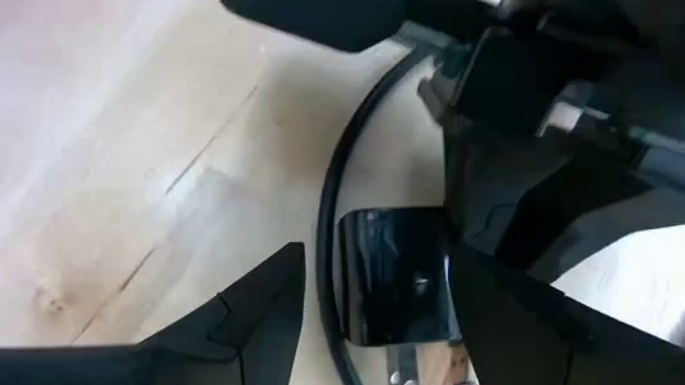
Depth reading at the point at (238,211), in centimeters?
14.4
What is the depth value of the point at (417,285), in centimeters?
12.3
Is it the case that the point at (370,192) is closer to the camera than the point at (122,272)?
No.
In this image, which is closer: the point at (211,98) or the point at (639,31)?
point at (639,31)
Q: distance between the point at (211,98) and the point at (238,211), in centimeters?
4.2
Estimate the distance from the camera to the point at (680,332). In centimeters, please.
17.0
